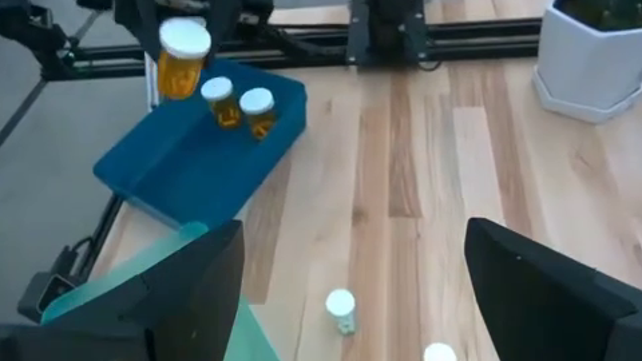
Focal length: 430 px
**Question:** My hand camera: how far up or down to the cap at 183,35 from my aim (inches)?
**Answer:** 1.0 in up

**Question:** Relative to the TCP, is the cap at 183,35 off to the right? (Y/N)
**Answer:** N

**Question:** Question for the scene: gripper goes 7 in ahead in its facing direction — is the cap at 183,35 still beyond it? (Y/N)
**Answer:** Y

